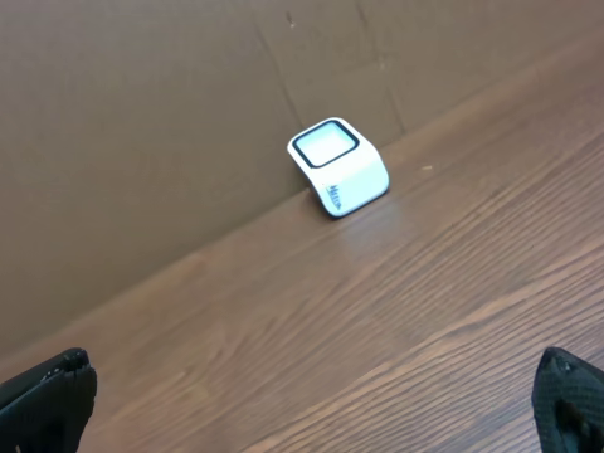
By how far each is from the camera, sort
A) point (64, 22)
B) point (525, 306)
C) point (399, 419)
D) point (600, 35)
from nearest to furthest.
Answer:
point (399, 419), point (525, 306), point (64, 22), point (600, 35)

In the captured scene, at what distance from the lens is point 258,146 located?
61.1cm

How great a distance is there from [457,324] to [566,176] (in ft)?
0.66

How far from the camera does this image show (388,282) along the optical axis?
38.0 cm

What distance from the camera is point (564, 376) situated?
0.276ft

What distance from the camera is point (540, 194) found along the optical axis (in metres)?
0.39

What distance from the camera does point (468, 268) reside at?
1.146 ft

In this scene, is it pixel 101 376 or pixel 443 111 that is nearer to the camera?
pixel 101 376

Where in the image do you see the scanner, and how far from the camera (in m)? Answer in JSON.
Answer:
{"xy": [337, 169], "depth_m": 0.500}

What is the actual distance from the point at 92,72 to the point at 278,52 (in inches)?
9.72

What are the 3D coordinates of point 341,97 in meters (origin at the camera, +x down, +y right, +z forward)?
(-0.192, 0.059, 0.611)

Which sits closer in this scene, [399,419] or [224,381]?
[399,419]

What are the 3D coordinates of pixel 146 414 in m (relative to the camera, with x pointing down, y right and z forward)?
(0.174, -0.144, 0.372)

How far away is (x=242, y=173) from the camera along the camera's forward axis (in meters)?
0.62

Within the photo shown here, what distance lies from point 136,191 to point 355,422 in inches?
18.21

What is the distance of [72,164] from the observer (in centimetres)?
56.0

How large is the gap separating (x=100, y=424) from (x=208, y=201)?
13.23 inches

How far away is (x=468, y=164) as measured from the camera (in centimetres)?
49.2
